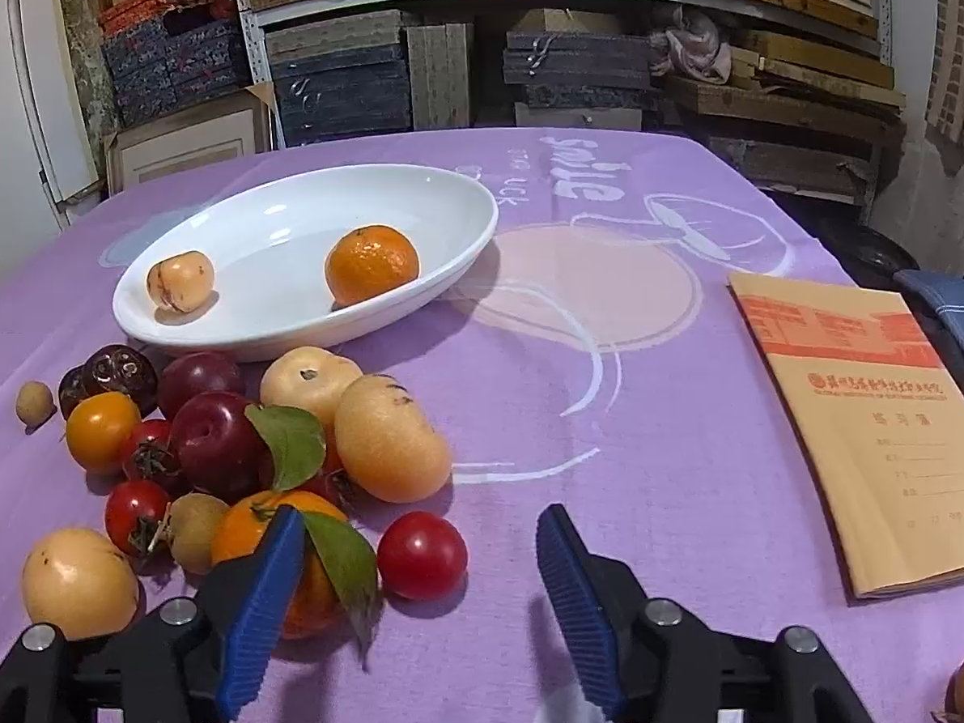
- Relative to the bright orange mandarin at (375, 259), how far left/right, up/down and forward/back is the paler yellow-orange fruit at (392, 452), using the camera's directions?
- right 0.5 inches, down 3.3 inches, back 3.2 inches
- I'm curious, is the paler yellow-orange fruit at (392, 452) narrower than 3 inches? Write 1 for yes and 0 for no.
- 1
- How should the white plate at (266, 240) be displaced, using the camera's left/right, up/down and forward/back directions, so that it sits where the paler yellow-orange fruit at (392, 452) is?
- right 4.4 inches, down 5.4 inches, back 8.3 inches
